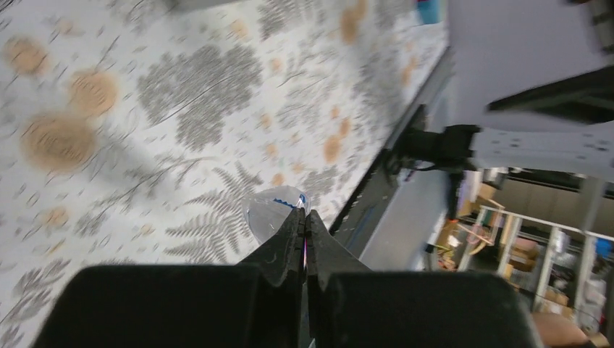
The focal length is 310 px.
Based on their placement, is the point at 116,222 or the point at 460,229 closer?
the point at 116,222

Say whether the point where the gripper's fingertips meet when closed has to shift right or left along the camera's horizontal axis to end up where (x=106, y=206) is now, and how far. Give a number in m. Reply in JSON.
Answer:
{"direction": "left", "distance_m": 0.155}

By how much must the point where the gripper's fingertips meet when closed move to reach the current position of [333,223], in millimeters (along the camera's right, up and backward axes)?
(43, -58, -367)

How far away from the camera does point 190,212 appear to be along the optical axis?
30.0 cm

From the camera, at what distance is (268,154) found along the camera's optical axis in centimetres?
36.5

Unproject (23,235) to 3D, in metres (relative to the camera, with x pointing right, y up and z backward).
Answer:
(-0.190, -0.039, -0.205)

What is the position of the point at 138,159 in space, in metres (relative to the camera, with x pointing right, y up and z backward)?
(-0.138, 0.015, -0.252)

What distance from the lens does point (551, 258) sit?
11.853 ft

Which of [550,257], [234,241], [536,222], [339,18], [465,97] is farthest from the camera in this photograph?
[536,222]

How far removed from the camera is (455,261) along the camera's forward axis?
372.9 centimetres

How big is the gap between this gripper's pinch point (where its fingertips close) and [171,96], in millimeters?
181

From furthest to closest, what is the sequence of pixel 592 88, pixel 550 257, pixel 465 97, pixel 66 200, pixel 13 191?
pixel 550 257
pixel 465 97
pixel 66 200
pixel 13 191
pixel 592 88

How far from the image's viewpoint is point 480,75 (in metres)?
0.80

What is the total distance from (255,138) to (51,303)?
22.2 cm

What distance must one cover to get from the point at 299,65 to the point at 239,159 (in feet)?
0.45

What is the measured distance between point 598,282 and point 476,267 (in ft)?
3.74

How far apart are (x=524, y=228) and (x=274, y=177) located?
4.59 m

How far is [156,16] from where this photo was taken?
0.24 m

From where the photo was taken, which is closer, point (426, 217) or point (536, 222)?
point (426, 217)

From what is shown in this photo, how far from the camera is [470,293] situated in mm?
33

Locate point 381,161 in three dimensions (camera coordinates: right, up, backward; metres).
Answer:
(0.141, 0.031, -0.600)

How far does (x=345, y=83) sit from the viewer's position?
0.45m

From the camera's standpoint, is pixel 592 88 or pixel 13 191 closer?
pixel 592 88

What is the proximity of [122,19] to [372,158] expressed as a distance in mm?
439

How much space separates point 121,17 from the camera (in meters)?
0.22

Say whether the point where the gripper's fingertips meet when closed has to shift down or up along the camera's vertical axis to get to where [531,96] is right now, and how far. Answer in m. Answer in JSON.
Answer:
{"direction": "up", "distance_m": 0.062}

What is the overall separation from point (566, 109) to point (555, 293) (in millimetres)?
4320
